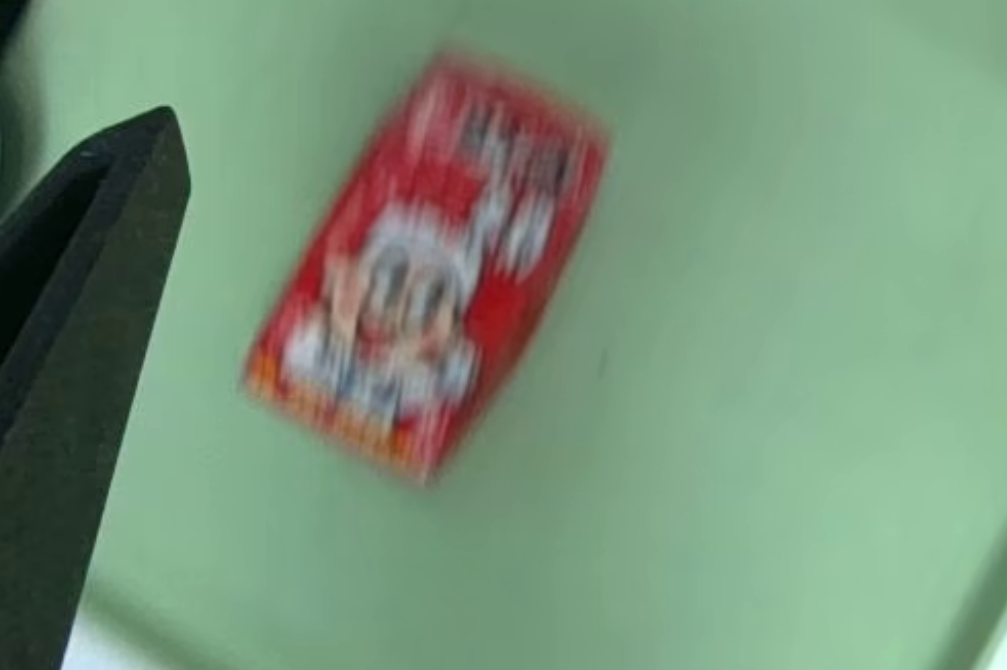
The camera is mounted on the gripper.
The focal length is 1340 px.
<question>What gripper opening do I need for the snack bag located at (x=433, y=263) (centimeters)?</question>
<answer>5.3</answer>
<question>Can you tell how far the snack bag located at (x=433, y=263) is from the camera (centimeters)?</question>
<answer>29.7</answer>
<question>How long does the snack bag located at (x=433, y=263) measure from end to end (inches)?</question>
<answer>3.6</answer>
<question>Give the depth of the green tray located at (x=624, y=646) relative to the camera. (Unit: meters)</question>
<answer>0.309</answer>
